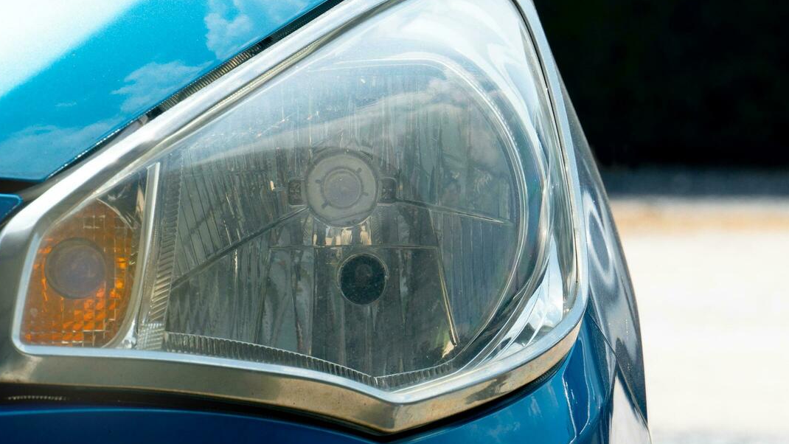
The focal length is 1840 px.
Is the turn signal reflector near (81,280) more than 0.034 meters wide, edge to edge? Yes
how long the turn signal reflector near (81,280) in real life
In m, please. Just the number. 0.093
